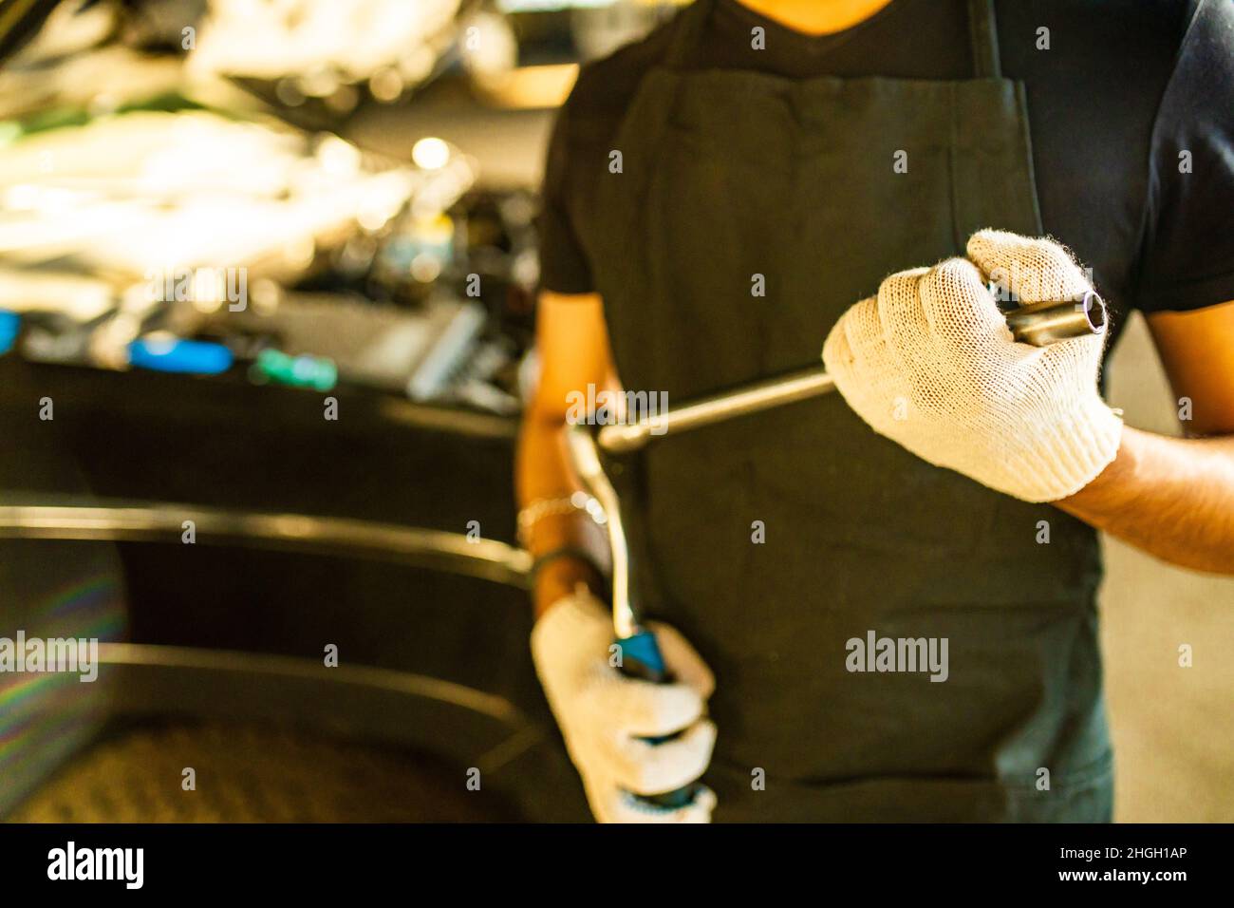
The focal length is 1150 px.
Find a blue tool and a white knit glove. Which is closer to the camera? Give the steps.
Blue tool: pixel (626, 616), depth ≈ 75.7 cm
White knit glove: pixel (979, 370), depth ≈ 58.2 cm
Compare the depths: 58.2 < 75.7
Closer to the camera: white knit glove
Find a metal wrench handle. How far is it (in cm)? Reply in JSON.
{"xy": [822, 383], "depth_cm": 64.0}
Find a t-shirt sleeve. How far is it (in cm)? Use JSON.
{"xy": [560, 220], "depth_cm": 82.6}
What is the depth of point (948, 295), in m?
0.578
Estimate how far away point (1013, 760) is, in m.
0.743
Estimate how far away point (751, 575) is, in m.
0.772
